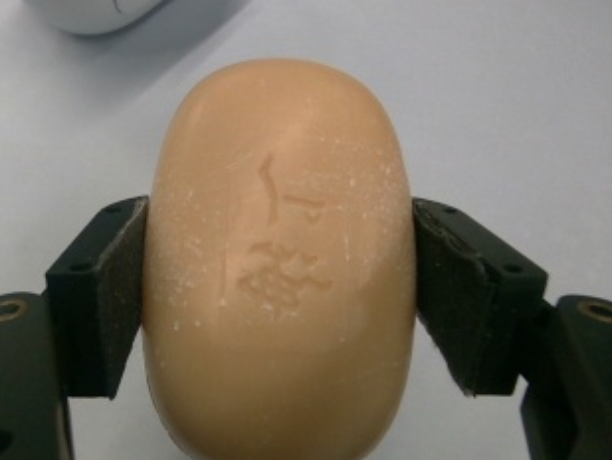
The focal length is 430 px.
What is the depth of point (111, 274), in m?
0.075
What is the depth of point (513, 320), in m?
0.071
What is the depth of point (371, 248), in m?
0.080
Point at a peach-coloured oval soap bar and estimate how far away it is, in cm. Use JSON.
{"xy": [276, 318], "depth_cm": 7.5}
